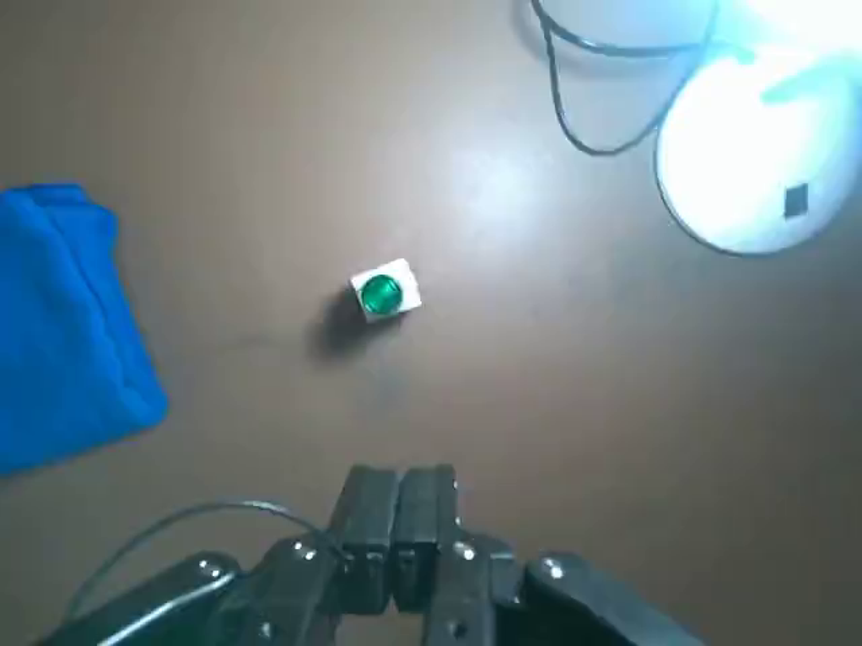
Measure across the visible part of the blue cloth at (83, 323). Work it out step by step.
Actual size ~ 18.0 cm
Endpoints: (83, 191), (83, 450)
Apparent size = 450 - 191 = 259 px
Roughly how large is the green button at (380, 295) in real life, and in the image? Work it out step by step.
Actual size ~ 2.3 cm
Endpoints: (360, 295), (402, 295)
Apparent size = 402 - 360 = 42 px
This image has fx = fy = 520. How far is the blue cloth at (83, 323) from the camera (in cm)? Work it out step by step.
Distance from the camera = focal length * actual size / apparent size = 520 * 18.0 / 259 = 36.1 cm
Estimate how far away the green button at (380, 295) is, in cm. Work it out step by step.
Distance from the camera = focal length * actual size / apparent size = 520 * 2.3 / 42 = 28.5 cm
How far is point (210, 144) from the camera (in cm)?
35.4
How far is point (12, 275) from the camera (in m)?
0.334
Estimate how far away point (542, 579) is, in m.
0.093
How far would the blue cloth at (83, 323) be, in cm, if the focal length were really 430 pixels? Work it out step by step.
Distance from the camera = focal length * actual size / apparent size = 430 * 18.0 / 259 = 29.9 cm
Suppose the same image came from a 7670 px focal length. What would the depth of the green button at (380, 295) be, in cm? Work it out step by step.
Distance from the camera = focal length * actual size / apparent size = 7670 * 2.3 / 42 = 420.0 cm
